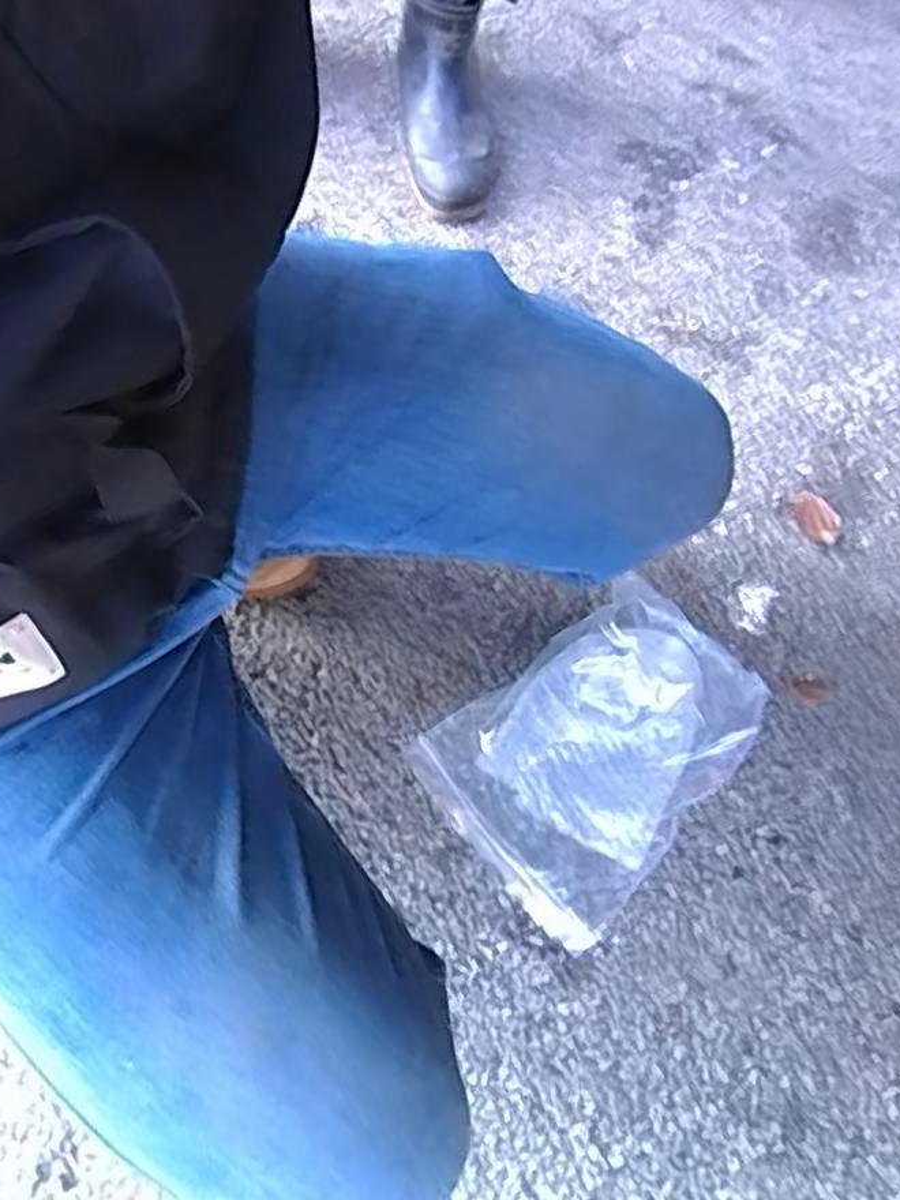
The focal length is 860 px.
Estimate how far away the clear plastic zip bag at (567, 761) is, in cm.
67.2
